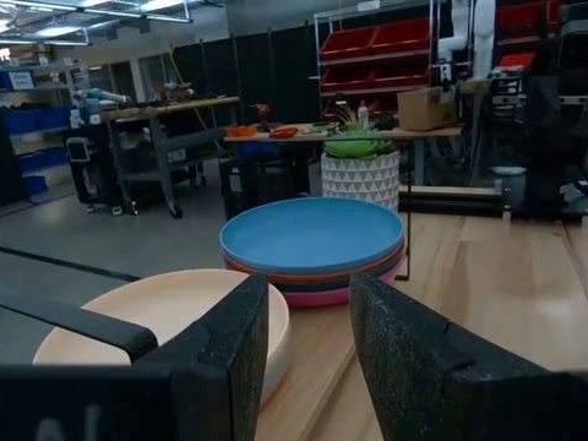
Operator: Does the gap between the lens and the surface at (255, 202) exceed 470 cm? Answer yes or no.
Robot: no
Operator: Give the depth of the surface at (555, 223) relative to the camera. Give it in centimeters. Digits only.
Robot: 63
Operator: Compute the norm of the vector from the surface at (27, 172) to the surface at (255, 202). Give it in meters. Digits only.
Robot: 3.22
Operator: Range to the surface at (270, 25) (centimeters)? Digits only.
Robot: 431
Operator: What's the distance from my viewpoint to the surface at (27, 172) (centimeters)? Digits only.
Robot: 457
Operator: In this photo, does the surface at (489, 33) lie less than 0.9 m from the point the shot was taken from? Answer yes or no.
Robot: no
